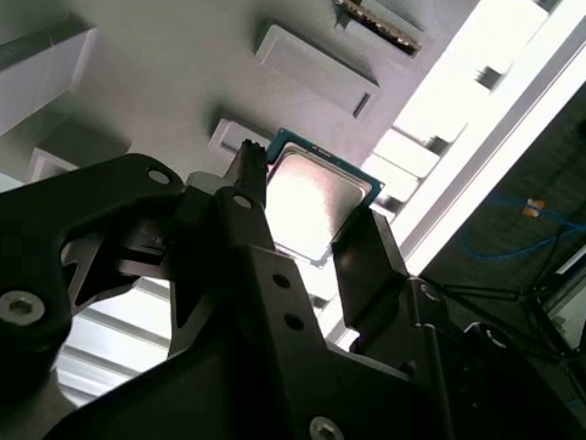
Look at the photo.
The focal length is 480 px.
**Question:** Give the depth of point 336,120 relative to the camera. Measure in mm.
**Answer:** 238mm.

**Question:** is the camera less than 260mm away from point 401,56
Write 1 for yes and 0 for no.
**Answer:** 1

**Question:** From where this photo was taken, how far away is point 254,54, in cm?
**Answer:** 22.2cm.

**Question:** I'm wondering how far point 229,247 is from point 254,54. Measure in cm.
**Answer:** 15.0cm.

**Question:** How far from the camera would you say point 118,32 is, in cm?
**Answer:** 21.5cm.

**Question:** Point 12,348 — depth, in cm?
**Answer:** 6.0cm.

